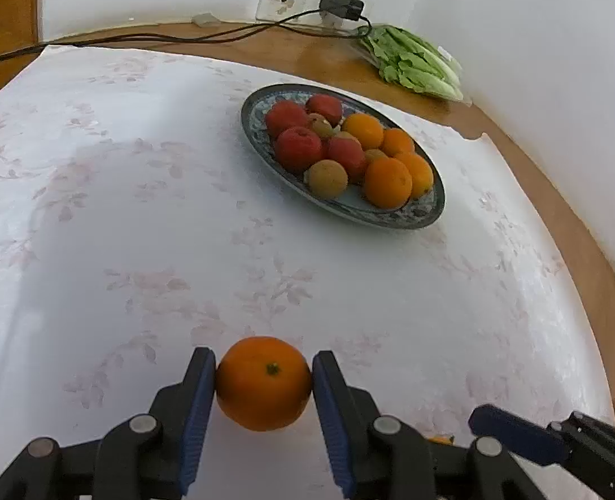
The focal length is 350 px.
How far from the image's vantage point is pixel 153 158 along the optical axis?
203 millimetres

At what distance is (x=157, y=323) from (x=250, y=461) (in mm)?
74

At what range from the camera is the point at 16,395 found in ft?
0.313

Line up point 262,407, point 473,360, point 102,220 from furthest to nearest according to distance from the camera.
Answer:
point 473,360
point 102,220
point 262,407

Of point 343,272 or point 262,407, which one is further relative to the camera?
point 343,272

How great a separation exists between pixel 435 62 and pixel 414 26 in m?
0.285

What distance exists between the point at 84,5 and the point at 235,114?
283 mm

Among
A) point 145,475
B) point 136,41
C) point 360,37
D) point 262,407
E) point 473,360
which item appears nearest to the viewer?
point 145,475

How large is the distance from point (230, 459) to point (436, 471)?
0.090 m

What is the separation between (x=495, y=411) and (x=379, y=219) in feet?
0.465

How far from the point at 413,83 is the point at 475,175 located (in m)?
0.219

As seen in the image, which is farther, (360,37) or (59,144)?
(360,37)

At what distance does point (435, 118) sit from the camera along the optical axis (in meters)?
0.462

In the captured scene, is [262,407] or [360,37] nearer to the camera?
[262,407]

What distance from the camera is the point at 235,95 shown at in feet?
0.946

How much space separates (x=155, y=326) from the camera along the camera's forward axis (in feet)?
0.464

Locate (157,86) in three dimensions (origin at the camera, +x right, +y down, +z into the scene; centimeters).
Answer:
(-12.7, -14.8, 26.2)

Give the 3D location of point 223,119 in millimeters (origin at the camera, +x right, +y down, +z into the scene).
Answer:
(-64, -105, 256)

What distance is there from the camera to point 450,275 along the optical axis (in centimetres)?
24.4

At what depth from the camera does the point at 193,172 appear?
207 mm

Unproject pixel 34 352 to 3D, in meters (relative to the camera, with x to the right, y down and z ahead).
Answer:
(-0.116, 0.043, 0.110)

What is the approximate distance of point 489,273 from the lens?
26.7 cm

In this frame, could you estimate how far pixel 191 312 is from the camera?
0.502ft
